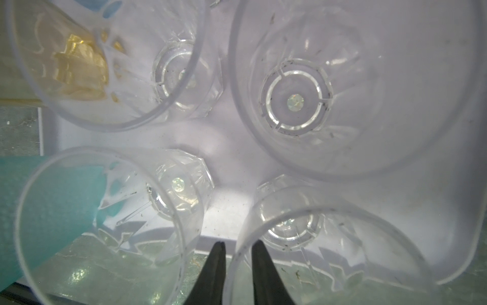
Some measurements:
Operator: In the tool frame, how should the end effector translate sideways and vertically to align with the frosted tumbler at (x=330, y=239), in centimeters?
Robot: right: 7.9; down: 3.7
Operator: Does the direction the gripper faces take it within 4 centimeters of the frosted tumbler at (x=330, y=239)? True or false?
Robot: False.
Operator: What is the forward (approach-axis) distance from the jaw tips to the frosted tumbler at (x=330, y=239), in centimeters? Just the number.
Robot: 3.3
